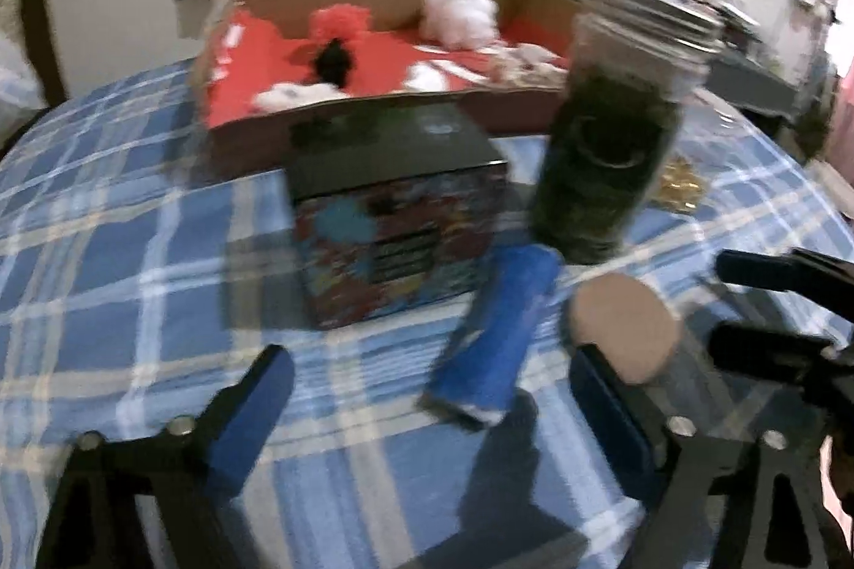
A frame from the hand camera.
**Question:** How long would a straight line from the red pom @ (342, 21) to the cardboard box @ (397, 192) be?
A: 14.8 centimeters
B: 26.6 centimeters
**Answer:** B

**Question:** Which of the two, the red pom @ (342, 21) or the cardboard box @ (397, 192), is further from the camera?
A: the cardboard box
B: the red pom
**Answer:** B

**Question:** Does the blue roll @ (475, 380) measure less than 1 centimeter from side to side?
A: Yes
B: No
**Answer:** B

